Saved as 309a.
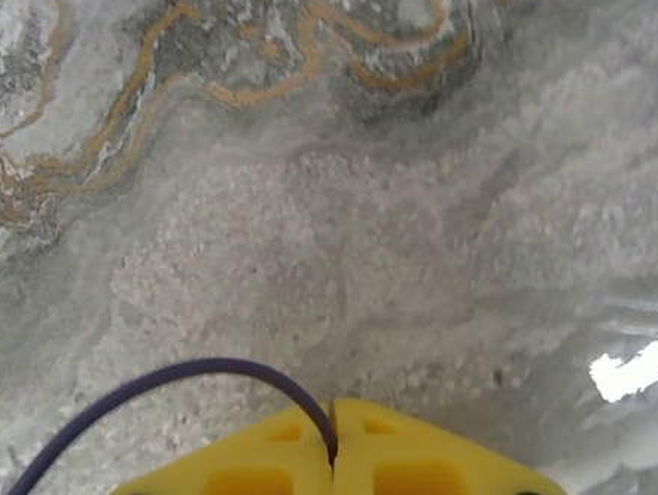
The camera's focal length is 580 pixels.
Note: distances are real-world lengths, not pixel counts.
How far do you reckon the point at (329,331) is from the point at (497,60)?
Somewhere around 4.7 centimeters.
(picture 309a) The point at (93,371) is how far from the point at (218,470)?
The distance is about 3.9 centimeters.
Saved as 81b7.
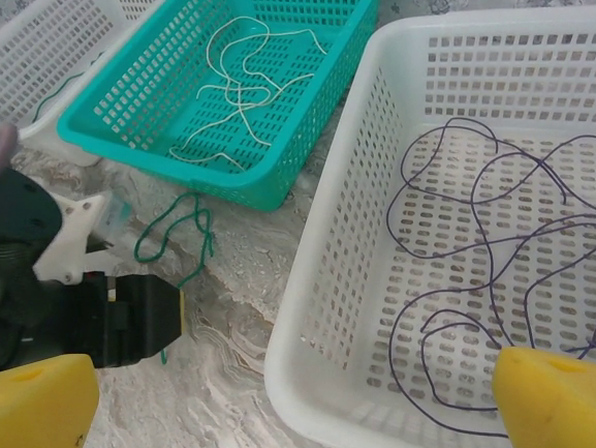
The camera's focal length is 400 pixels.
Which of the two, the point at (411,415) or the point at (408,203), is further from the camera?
That's the point at (408,203).
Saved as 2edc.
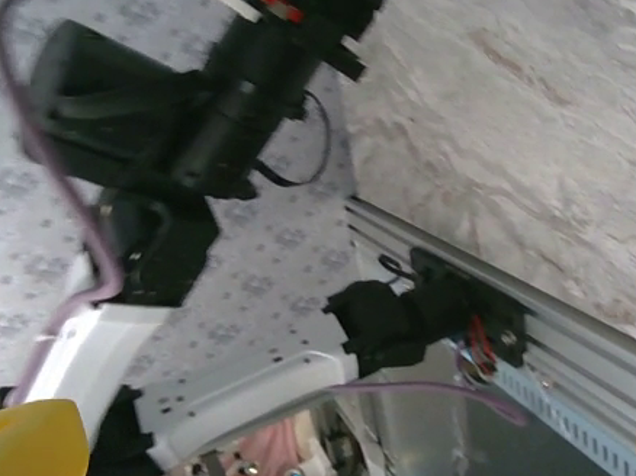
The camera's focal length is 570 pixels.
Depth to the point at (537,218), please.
I'd say 45.2 centimeters.
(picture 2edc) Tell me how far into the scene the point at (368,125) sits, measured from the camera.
Its depth is about 70.8 centimeters.
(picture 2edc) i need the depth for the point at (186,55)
About 73.7 centimeters.
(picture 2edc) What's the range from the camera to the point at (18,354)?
Approximately 76.1 centimeters.
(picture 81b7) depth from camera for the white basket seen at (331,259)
Close to 28.3 centimeters.
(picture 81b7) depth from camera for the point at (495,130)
About 39.5 centimeters from the camera.
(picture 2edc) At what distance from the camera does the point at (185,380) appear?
Roughly 52.7 centimeters from the viewpoint.
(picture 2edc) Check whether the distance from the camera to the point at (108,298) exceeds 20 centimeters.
Yes.
